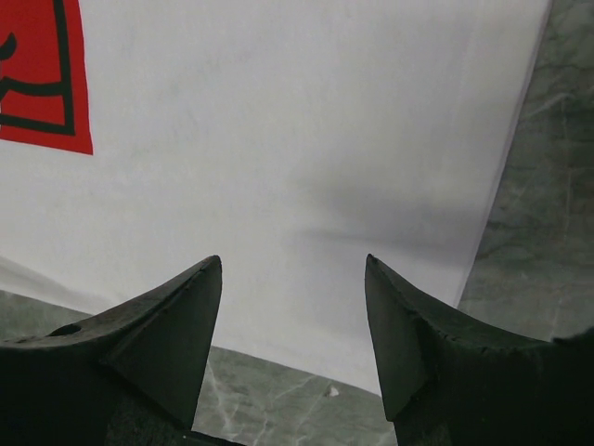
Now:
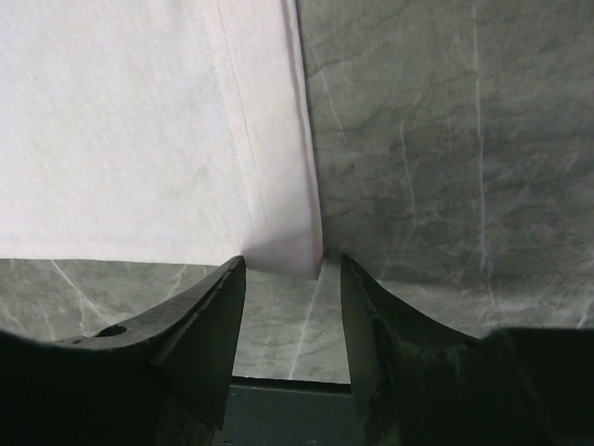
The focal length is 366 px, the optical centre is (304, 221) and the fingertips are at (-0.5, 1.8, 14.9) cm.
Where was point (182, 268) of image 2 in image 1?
[312, 376]
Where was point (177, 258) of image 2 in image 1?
[315, 370]
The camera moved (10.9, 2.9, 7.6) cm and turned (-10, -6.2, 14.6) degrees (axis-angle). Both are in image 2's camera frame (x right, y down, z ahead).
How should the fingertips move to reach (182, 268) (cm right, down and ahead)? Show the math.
Match in image 1: (312, 376)
Lens distortion: small
Corrected for the turn = (312, 376) rotated by (10, 6.2, -14.6) degrees = (380, 296)
Shift in x = 380 − 182 = 198 px
Pixels from centre = 380 − 304 = 76 px
Depth = (focal length × move right − pixels from centre × move ahead) ÷ shift = (366 × 10.9 − 76 × 7.6) ÷ 198 = (3989.4 − 577.6) ÷ 198 = 3411.8 ÷ 198 = 17.2 cm
Right of the camera = (x − centre x) × depth ÷ focal length = (182 − 304) × 17.2 ÷ 366 = -5.7 cm
Down from the camera = (y − centre y) × depth ÷ focal length = (268 − 221) × 17.2 ÷ 366 = 2.2 cm
From the fingertips = (right, down, depth) − fingertips = (-5.7, 2.2, 17.2) − (-0.5, 1.8, 14.9) = (-5.2, 0.4, 2.3) cm
If I closed now, would that point be between the fingertips? no
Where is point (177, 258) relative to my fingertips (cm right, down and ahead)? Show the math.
Match in image 1: (315, 370)
Lens distortion: small
Corrected for the turn = (315, 370) rotated by (10, 6.2, -14.6) degrees = (381, 290)
Shift in x = 381 − 177 = 204 px
Pixels from centre = 381 − 304 = 77 px
Depth = (focal length × move right − pixels from centre × move ahead) ÷ shift = (366 × 10.9 − 77 × 7.6) ÷ 204 = (3989.4 − 585.2) ÷ 204 = 3404.2 ÷ 204 = 16.7 cm
Right of the camera = (x − centre x) × depth ÷ focal length = (177 − 304) × 16.7 ÷ 366 = -5.8 cm
Down from the camera = (y − centre y) × depth ÷ focal length = (258 − 221) × 16.7 ÷ 366 = 1.7 cm
From the fingertips = (right, down, depth) − fingertips = (-5.8, 1.7, 16.7) − (-0.5, 1.8, 14.9) = (-5.3, -0.1, 1.8) cm
If I closed now, would that point be between the fingertips? no
